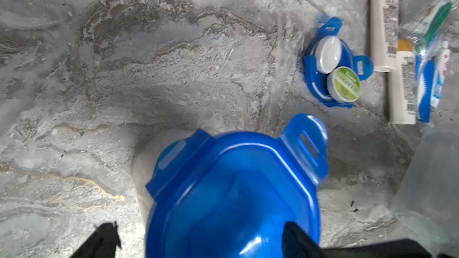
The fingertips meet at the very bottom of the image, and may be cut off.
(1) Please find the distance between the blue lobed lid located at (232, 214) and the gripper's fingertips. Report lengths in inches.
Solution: Roughly 0.7 inches.
